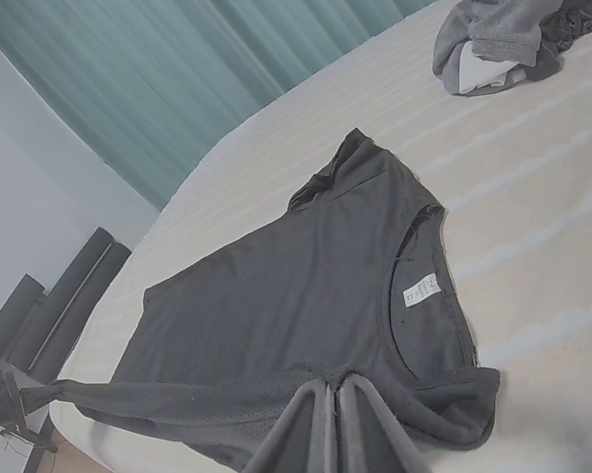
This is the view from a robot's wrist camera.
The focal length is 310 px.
Distance of the point at (171, 350) from the lens?
a: 212 centimeters
b: 97 centimeters
c: 45 centimeters
Answer:
c: 45 centimeters
Distance of the point at (135, 291) from the lens?
a: 81 centimeters
b: 37 centimeters
c: 17 centimeters
d: 177 centimeters
Answer:
a: 81 centimeters
Distance of the point at (188, 461) from the lens?
a: 45 centimeters
b: 17 centimeters
c: 28 centimeters
Answer:
c: 28 centimeters
Distance of the point at (282, 237) from the lens?
a: 81 centimeters
b: 45 centimeters
c: 25 centimeters
d: 14 centimeters
Answer:
b: 45 centimeters
Distance of the point at (417, 108) from the lens?
a: 45 centimeters
b: 272 centimeters
c: 150 centimeters
d: 82 centimeters
Answer:
a: 45 centimeters
Distance of the point at (96, 335) from the lens?
a: 172 centimeters
b: 118 centimeters
c: 80 centimeters
d: 55 centimeters
Answer:
c: 80 centimeters
Work out how far the point at (450, 320) is from the camera's viewpoint.
a: 6 centimeters
b: 9 centimeters
c: 20 centimeters
d: 14 centimeters
Answer:
c: 20 centimeters
Let me check the distance from the point at (188, 461) to the point at (171, 350).
a: 19 centimeters
b: 9 centimeters
c: 6 centimeters
d: 13 centimeters
Answer:
a: 19 centimeters
